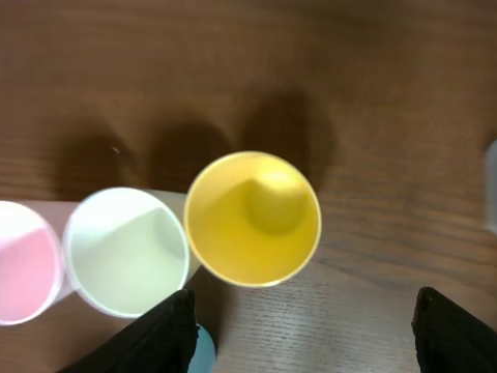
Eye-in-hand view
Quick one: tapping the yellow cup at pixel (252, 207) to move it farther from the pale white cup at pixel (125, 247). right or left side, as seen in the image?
left
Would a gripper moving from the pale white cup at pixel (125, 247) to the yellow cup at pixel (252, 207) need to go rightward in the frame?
yes
